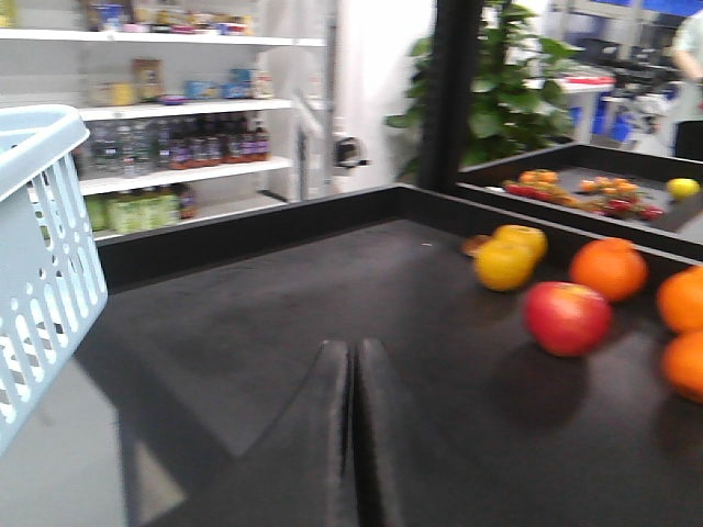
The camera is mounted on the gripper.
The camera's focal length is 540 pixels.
(1) If the basket at pixel (52, 280) stays put, does the lemon need a nudge closer to the camera or farther from the camera to meet it?
Solution: closer
(2) If the gripper picked up the red apple, would it bring it closer to the camera or farther from the camera to place it at the basket at pixel (52, 280)?
Solution: closer
(3) To bring the red apple to the basket at pixel (52, 280), should the robot move it toward the left or the right side of the image?
Solution: left
(4) To put the basket at pixel (52, 280) where the lemon is, should it go right or left in the photo?
Solution: right
(5) Is the width of the lemon smaller than 4.9 centimeters?
Solution: no
